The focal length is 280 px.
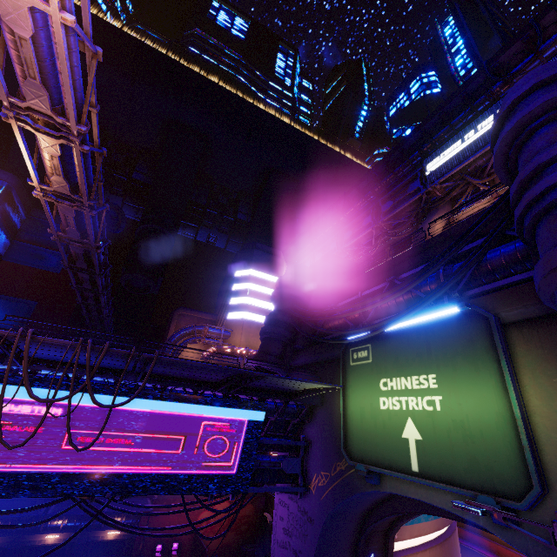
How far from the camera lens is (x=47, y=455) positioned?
10.9 m

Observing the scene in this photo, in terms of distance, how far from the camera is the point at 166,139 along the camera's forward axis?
62.4m

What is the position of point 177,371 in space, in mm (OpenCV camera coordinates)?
(-4443, 4061, 12203)

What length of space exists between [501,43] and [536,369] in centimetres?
8960

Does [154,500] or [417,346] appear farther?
[154,500]

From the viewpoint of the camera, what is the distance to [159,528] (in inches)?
510

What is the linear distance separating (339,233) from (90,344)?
42634 millimetres

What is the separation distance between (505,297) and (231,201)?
7410 centimetres

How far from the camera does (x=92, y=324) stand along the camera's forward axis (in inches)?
1532

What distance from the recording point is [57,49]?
336 inches

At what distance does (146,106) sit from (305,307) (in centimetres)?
6260

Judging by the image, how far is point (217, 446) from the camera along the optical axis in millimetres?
13516

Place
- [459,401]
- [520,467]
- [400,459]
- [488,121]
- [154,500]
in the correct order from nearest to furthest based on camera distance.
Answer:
[520,467]
[459,401]
[400,459]
[488,121]
[154,500]

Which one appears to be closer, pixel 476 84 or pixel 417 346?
pixel 417 346

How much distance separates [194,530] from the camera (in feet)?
42.4

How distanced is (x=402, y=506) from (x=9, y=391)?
17.6 m

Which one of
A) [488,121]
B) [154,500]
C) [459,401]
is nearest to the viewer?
[459,401]

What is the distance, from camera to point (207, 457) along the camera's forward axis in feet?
43.7

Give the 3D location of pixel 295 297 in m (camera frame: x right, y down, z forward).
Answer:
(1.27, 1.40, 20.83)

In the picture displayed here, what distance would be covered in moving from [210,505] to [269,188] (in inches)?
2669

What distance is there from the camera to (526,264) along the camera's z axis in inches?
383

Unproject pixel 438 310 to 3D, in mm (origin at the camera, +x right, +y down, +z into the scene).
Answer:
(5855, 1165, 10211)

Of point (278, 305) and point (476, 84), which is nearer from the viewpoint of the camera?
point (278, 305)
